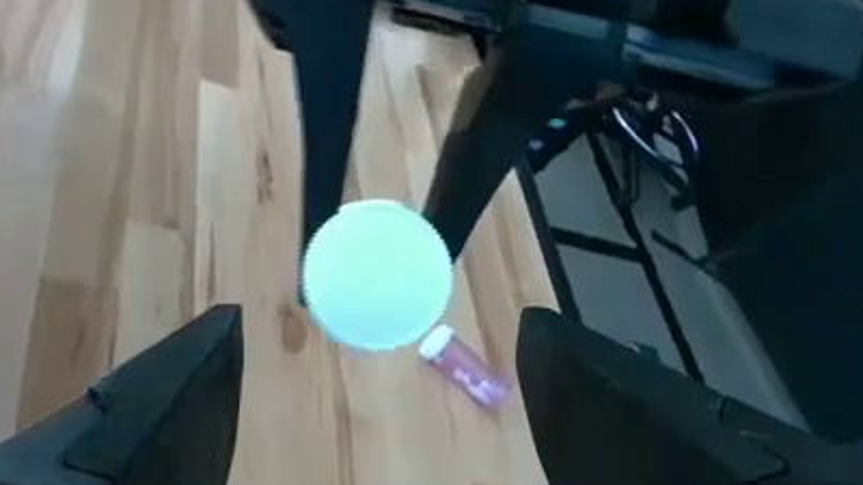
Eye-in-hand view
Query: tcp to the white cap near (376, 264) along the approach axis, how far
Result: About 0.6 inches.
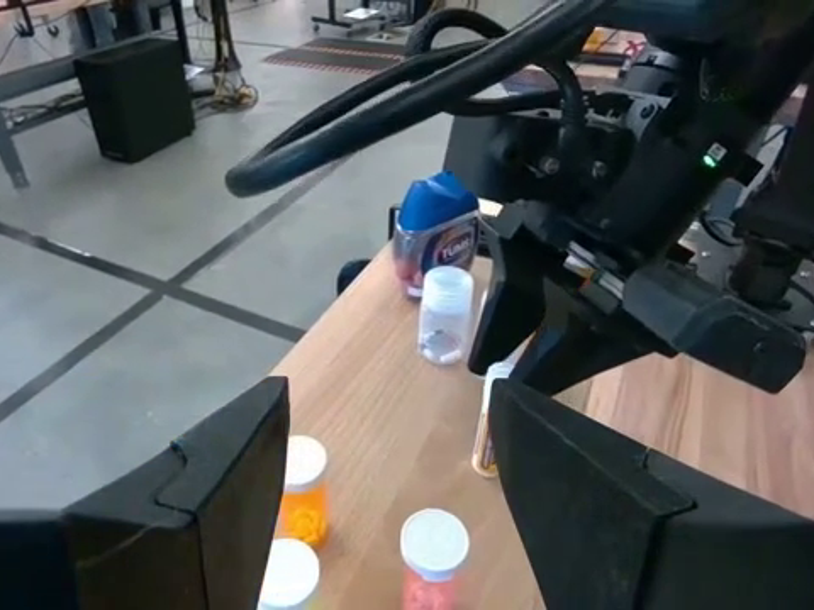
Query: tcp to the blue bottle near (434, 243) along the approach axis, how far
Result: About 11.7 inches.
